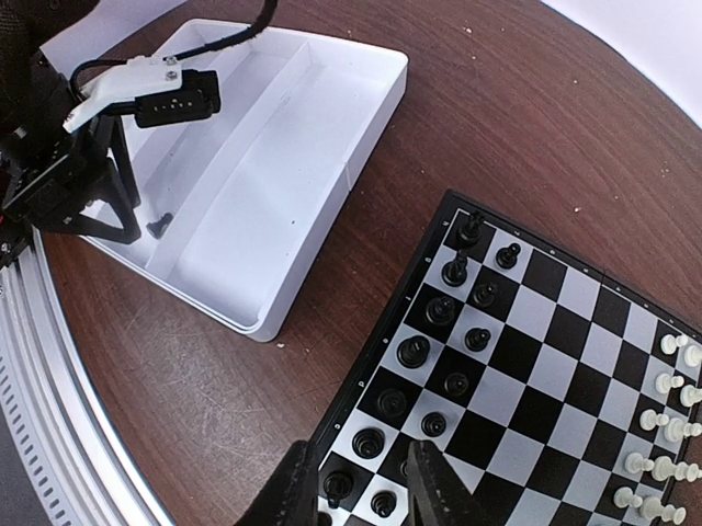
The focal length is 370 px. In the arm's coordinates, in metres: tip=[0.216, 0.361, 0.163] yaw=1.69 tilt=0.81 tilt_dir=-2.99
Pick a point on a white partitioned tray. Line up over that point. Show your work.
White partitioned tray: pixel (255, 181)
Going straight down, the gripper lands at: (370, 432)
Gap right in the image ≈ -0.092 m
Gap up in the image ≈ 0.192 m
Image right, in the arm's axes = (cos(yaw), sin(yaw)) = (cos(1.69), sin(1.69)) = (-0.119, 0.993)
Image up, in the arm's axes = (-sin(yaw), cos(yaw)) = (-0.993, -0.119)
Move = gap right · image right + gap up · image up = -0.092 · (-0.119, 0.993) + 0.192 · (-0.993, -0.119) = (-0.180, -0.114) m
Goal = tip + move = (0.216, 0.361) + (-0.180, -0.114) = (0.036, 0.247) m
Distance to move = √((-0.180)² + (-0.114)²) = 0.213 m
Lined up before the move (within 0.02 m)? 0.213 ≥ 0.02, so no
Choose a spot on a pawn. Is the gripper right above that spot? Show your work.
Pawn: pixel (666, 382)
Going straight down, the gripper lands at: (370, 432)
Gap right in the image ≈ 0.230 m
Gap up in the image ≈ 0.006 m
Image right, in the arm's axes = (cos(yaw), sin(yaw)) = (cos(1.69), sin(1.69)) = (-0.119, 0.993)
Image up, in the arm's axes = (-sin(yaw), cos(yaw)) = (-0.993, -0.119)
Move = gap right · image right + gap up · image up = 0.230 · (-0.119, 0.993) + 0.006 · (-0.993, -0.119) = (-0.033, 0.228) m
Goal = tip + move = (0.216, 0.361) + (-0.033, 0.228) = (0.183, 0.589) m
Distance to move = √((-0.033)² + 0.228²) = 0.230 m
Lined up (within 0.02 m)? 0.230 ≥ 0.02, so no
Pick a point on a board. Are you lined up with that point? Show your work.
Board: pixel (540, 435)
Going straight down, the gripper lands at: (370, 432)
Gap right in the image ≈ 0.113 m
Gap up in the image ≈ -0.013 m
Image right, in the arm's axes = (cos(yaw), sin(yaw)) = (cos(1.69), sin(1.69)) = (-0.119, 0.993)
Image up, in the arm's axes = (-sin(yaw), cos(yaw)) = (-0.993, -0.119)
Move = gap right · image right + gap up · image up = 0.113 · (-0.119, 0.993) + (-0.013) · (-0.993, -0.119) = (-0.001, 0.114) m
Goal = tip + move = (0.216, 0.361) + (-0.001, 0.114) = (0.215, 0.475) m
Distance to move = √((-0.001)² + 0.114²) = 0.114 m
Lined up (within 0.02 m)? 0.114 ≥ 0.02, so no
